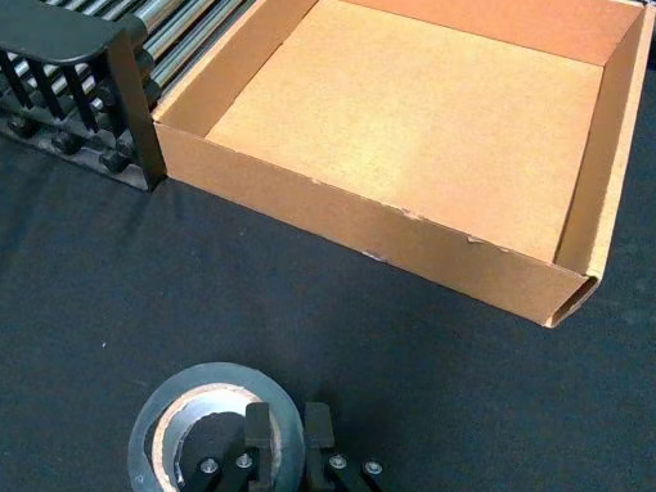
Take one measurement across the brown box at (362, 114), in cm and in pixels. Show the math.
True span ≈ 20.1 cm
Endpoints: (186, 77), (625, 171)
Apparent span = √((625 - 186)² + (171 - 77)²) = 449 px
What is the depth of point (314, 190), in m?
0.217
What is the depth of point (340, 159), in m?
0.269
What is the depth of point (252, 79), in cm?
30.9
